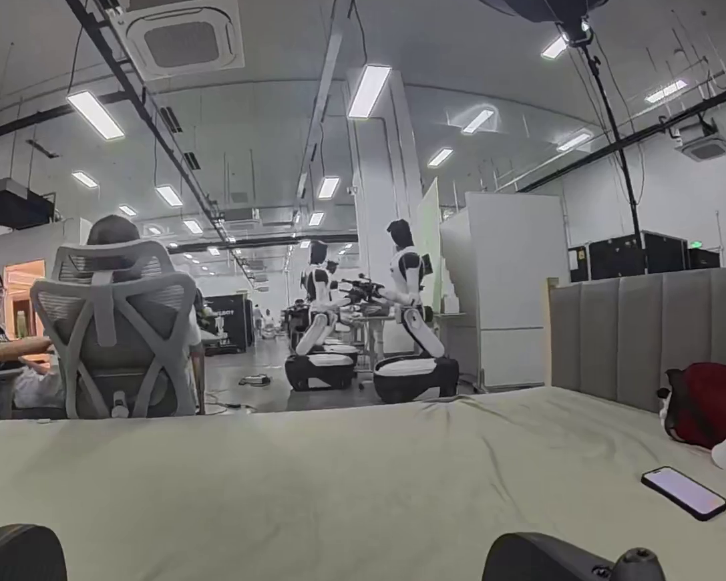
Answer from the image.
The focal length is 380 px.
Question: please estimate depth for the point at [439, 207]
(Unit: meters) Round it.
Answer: 3.8 metres

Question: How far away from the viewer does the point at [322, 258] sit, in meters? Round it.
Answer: 4.0 metres

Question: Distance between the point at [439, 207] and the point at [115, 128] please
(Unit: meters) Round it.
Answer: 3.9 metres

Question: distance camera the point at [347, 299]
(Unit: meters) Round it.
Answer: 3.8 metres

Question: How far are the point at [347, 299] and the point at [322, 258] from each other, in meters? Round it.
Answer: 0.6 metres

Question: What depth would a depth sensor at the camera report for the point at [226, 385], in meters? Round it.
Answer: 4.1 metres

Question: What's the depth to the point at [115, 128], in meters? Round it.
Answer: 3.8 metres

